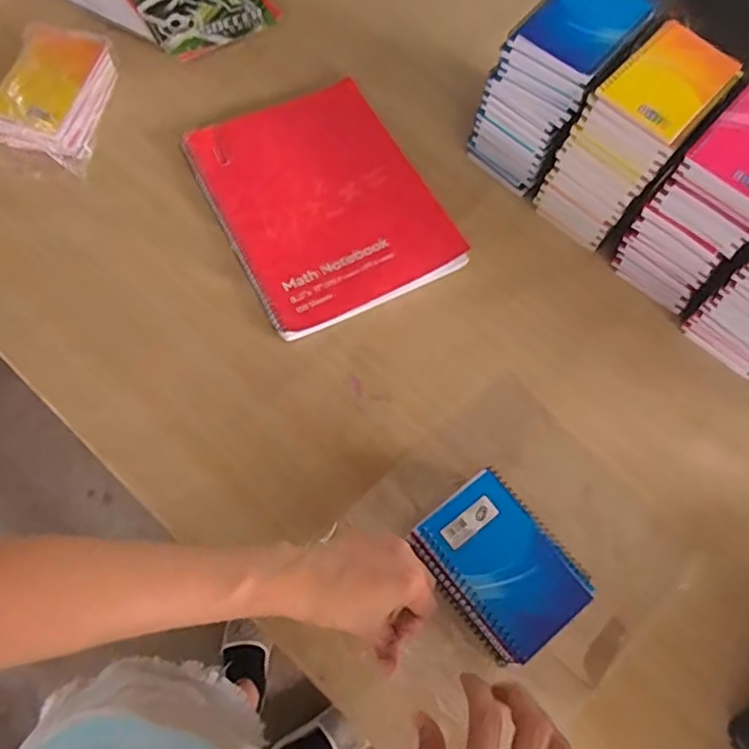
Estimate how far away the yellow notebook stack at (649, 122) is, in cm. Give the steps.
Edge pixels: (704, 39), (551, 223)
True size ≈ 24.5 cm
Size in pixels = √((704 − 551)² + (223 − 39)²) = 239 px
Focal length ≈ 610 px
Distance from the camera = focal length × true size ÷ size in pixels = 610 × 24.5 ÷ 239 = 62.5 cm
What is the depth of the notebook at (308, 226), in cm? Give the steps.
Edge pixels: (272, 104), (377, 306)
True size ≈ 24.2 cm
Size in pixels = √((377 − 272)² + (306 − 104)²) = 228 px
Distance from the camera = focal length × true size ÷ size in pixels = 610 × 24.2 ÷ 228 = 64.7 cm
